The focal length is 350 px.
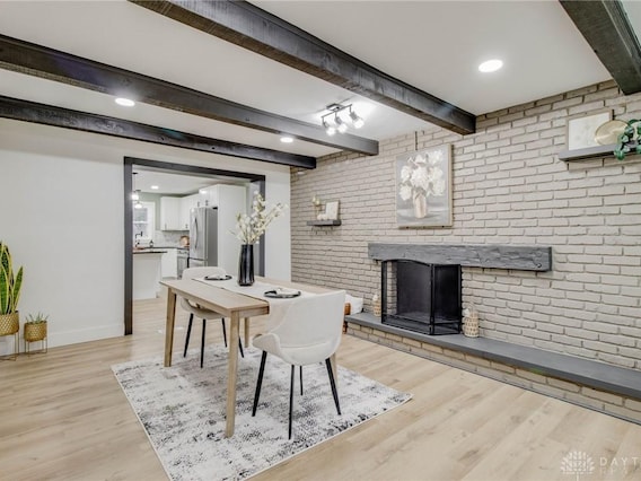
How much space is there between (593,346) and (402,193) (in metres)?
2.25

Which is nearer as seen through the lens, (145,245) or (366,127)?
(366,127)

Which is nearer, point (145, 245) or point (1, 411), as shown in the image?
point (1, 411)

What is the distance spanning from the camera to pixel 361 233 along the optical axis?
461cm

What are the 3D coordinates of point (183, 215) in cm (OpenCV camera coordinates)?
(-348, -65, 902)

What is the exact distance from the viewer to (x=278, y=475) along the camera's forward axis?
1.77 meters

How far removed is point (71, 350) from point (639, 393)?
15.7ft

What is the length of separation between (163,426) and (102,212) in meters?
2.81

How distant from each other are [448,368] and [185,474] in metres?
2.30

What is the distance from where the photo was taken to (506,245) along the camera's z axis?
10.3 ft

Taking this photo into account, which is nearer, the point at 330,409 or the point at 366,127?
the point at 330,409

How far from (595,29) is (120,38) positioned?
102 inches

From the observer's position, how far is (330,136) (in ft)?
12.6

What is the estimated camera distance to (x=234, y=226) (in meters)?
6.48

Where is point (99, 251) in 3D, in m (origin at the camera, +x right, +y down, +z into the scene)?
(-2.51, 0.12, 4.05)

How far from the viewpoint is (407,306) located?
4006 millimetres

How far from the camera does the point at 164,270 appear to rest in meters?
8.31

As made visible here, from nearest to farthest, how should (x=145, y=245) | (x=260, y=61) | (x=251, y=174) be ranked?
(x=260, y=61) → (x=251, y=174) → (x=145, y=245)

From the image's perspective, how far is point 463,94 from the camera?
2.88 meters

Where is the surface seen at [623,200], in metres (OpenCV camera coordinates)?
(2.21, -0.29, 2.54)

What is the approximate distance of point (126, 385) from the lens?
2793 mm

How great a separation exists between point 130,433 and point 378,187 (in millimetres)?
3446

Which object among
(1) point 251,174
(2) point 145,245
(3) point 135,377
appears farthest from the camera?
(2) point 145,245
